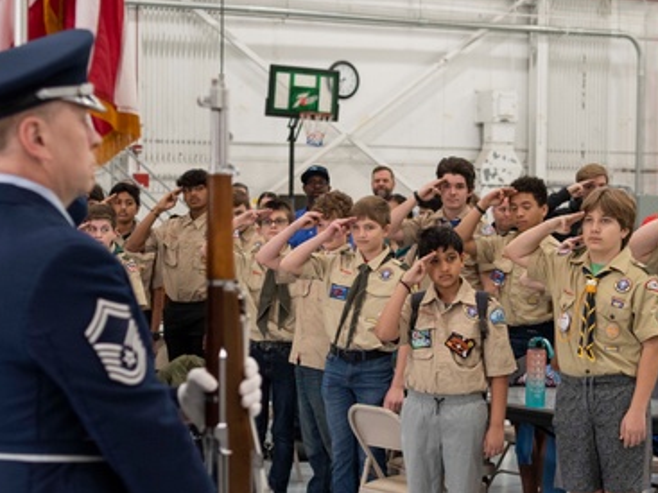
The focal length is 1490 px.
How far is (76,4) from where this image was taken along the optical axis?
169 inches

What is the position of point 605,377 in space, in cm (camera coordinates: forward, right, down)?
(571, 106, 50)

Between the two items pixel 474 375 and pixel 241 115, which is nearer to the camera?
pixel 474 375

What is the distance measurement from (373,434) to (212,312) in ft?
12.9

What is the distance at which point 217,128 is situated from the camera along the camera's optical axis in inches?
104

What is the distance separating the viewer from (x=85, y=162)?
96.3 inches

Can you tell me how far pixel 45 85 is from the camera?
7.71ft

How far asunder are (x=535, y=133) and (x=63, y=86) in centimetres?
1528

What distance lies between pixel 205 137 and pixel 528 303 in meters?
8.11

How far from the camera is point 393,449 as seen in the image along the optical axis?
6.29m

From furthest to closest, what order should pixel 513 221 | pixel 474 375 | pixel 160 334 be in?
pixel 160 334, pixel 513 221, pixel 474 375

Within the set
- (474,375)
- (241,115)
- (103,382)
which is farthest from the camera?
(241,115)

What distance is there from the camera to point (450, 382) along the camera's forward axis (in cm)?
588

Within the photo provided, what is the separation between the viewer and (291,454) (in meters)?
8.35

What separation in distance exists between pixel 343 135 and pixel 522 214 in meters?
8.78

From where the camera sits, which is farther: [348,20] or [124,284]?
[348,20]

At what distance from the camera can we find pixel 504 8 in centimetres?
1726

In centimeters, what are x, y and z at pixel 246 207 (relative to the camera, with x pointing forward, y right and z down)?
(930, -51, -24)

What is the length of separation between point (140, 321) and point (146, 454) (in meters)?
0.21

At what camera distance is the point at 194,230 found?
8.92 m

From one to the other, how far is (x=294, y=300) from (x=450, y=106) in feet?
30.3

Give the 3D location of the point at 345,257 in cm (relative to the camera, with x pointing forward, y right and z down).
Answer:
(723, 8, 5)
